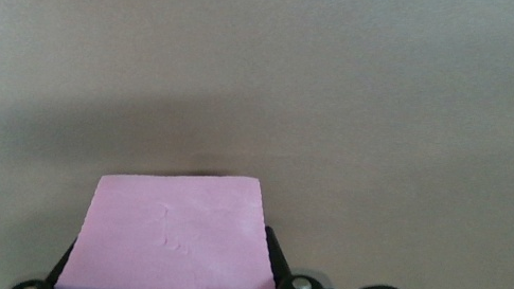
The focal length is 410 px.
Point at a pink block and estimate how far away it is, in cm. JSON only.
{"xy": [167, 269], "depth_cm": 12.1}
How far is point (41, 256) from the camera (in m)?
0.21
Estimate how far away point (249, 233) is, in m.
0.14
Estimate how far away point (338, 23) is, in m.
0.18
